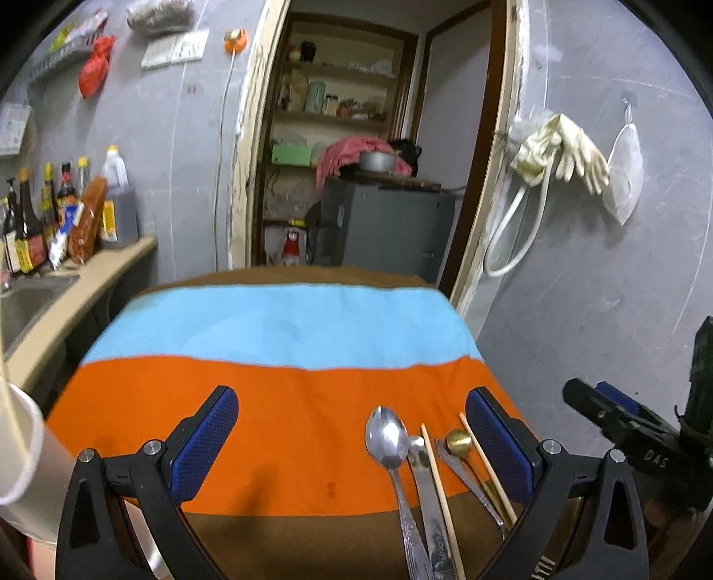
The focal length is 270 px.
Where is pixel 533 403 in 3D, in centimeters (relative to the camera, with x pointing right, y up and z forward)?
(55.4, -28.4, 67.3)

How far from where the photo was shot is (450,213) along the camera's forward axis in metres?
1.135

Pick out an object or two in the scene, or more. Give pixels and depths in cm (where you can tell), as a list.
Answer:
- flat steel knife (428, 500): 17.0 cm
- white cup (18, 451)
- table (285, 321): 32.6 cm
- silver spoon (387, 440): 20.7 cm
- counter (89, 277)
- small gold-bowled spoon (459, 442): 21.8 cm

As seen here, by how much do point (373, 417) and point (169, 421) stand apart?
180 mm

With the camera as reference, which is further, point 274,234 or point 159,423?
point 274,234

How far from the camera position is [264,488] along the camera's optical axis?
0.163m

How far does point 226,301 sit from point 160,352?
0.120m

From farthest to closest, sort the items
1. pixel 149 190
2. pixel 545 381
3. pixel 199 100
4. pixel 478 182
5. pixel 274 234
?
pixel 274 234, pixel 478 182, pixel 545 381, pixel 149 190, pixel 199 100

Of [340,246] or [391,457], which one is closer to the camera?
[391,457]

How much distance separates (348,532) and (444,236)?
1.224 metres

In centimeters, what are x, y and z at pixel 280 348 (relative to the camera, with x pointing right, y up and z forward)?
(-7.9, -4.0, 29.1)

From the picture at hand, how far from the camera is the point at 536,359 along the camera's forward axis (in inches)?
26.96

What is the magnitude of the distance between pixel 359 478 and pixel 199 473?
0.151m

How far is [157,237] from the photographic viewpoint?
558 millimetres

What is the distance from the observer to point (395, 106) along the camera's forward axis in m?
1.494

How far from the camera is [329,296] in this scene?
15.00 inches

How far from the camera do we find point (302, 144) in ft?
5.350

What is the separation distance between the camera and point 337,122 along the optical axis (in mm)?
1596
